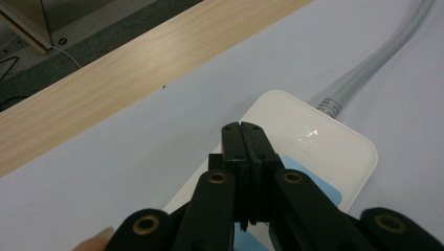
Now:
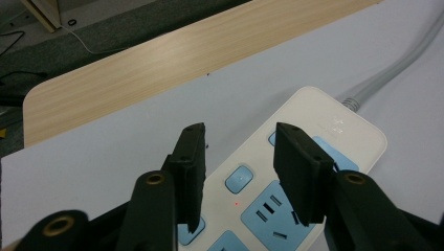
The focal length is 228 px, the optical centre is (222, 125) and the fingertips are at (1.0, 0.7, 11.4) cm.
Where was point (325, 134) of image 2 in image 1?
[295, 152]
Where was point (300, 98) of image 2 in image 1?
[262, 107]
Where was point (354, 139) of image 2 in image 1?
[334, 156]
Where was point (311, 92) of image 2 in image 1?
[276, 97]
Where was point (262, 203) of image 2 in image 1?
out of view
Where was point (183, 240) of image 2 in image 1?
out of view
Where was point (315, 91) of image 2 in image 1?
[281, 95]
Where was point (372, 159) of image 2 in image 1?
[359, 181]
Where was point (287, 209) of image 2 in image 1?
out of view
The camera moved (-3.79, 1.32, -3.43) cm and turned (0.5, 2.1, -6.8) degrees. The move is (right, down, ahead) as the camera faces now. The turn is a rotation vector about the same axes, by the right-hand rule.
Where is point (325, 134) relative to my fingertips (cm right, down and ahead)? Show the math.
In image 1: (295, 152)
Lens distortion: small
With the camera's turn undone = (295, 152) rotated by (-0.5, -2.1, 6.8) degrees = (282, 162)
Parallax in x = 282 − 325 = -43 px
Pixels from centre = 282 − 222 = 60 px
Depth = (focal length × move right − pixels from centre × move ahead) ÷ parallax = (228 × (-3.79) − 60 × (-3.43)) ÷ (-43) = (-864.12 − (-205.8)) ÷ (-43) = -658.32 ÷ (-43) = 15.3 cm
Right of the camera = (x − centre x) × depth ÷ focal length = (325 − 222) × 15.3 ÷ 228 = 6.9 cm
Down from the camera = (y − centre y) × depth ÷ focal length = (134 − 125) × 15.3 ÷ 228 = 0.6 cm
From the fingertips = (right, down, depth) − fingertips = (6.9, 0.6, 15.3) − (1.0, 0.7, 11.4) = (5.9, -0.1, 3.9) cm
Would closing now pinch that exact spot? no
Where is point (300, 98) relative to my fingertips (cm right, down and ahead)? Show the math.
In image 1: (262, 107)
Lens distortion: small
With the camera's turn undone = (262, 107) rotated by (-0.5, -2.1, 6.8) degrees = (255, 113)
Parallax in x = 255 − 300 = -45 px
Pixels from centre = 255 − 222 = 33 px
Depth = (focal length × move right − pixels from centre × move ahead) ÷ parallax = (228 × (-3.79) − 33 × (-3.43)) ÷ (-45) = (-864.12 − (-113.19)) ÷ (-45) = -750.93 ÷ (-45) = 16.7 cm
Right of the camera = (x − centre x) × depth ÷ focal length = (300 − 222) × 16.7 ÷ 228 = 5.7 cm
Down from the camera = (y − centre y) × depth ÷ focal length = (98 − 125) × 16.7 ÷ 228 = -2.0 cm
From the fingertips = (right, down, depth) − fingertips = (5.7, -2.0, 16.7) − (1.0, 0.7, 11.4) = (4.7, -2.7, 5.3) cm
Would closing now pinch that exact spot? no
